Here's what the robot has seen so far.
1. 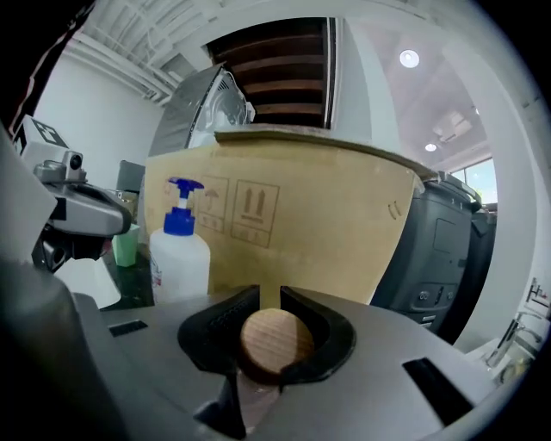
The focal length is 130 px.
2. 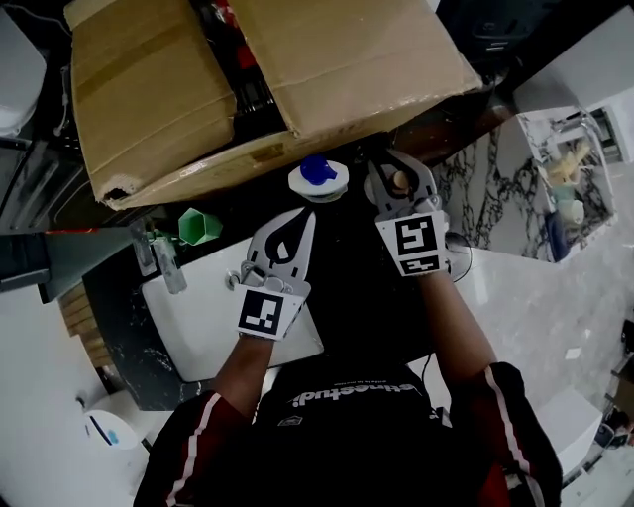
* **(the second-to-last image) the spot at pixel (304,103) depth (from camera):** 46.1 in
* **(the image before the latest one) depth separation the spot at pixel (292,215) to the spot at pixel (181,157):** 1.8 in
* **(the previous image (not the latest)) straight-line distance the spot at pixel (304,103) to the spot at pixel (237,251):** 68.5 in
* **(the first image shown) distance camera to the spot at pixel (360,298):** 4.5 in
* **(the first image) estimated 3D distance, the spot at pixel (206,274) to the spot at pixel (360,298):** 6.4 in
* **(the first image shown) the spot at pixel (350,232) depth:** 4.3 in
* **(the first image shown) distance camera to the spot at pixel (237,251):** 6.0 in
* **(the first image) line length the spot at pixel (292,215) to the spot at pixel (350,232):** 2.3 in
